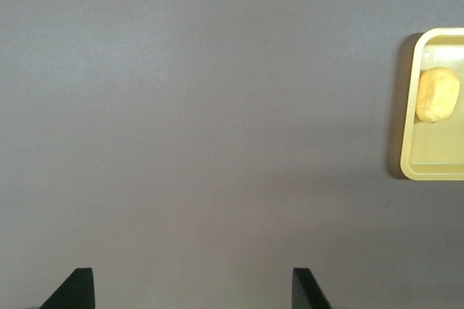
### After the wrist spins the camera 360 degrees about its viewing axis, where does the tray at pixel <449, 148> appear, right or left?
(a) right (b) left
a

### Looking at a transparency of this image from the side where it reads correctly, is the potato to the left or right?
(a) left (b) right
b

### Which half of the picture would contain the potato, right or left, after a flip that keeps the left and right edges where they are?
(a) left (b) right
b

